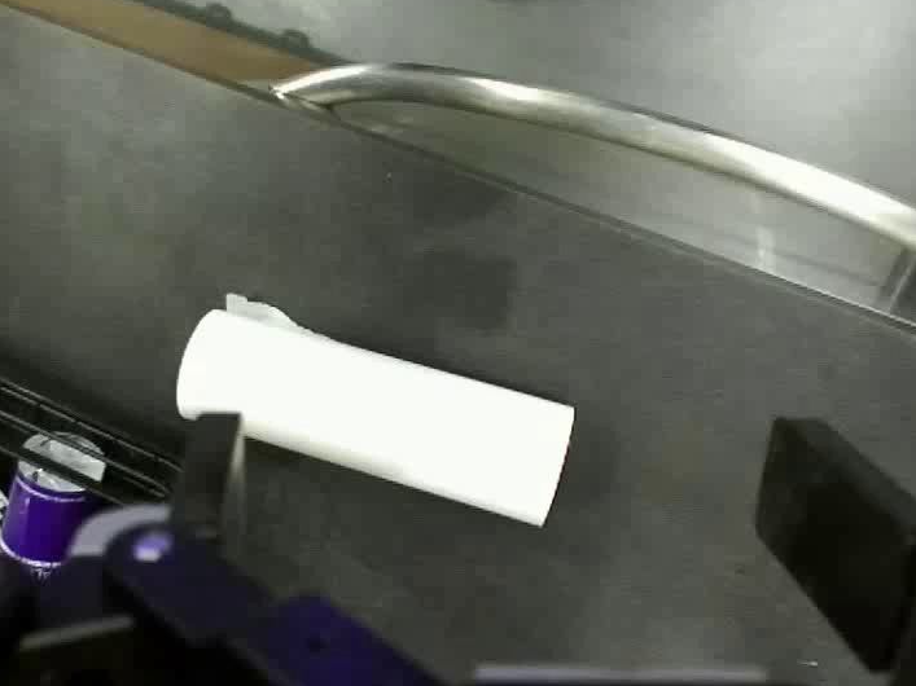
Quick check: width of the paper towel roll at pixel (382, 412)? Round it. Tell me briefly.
The paper towel roll at pixel (382, 412): about 6 cm.
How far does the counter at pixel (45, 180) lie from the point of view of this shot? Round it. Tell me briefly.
It's 59 cm away.
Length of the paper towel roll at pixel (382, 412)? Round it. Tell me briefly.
It comes to about 21 cm.
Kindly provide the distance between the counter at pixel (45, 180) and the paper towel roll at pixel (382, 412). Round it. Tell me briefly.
My estimate is 26 cm.
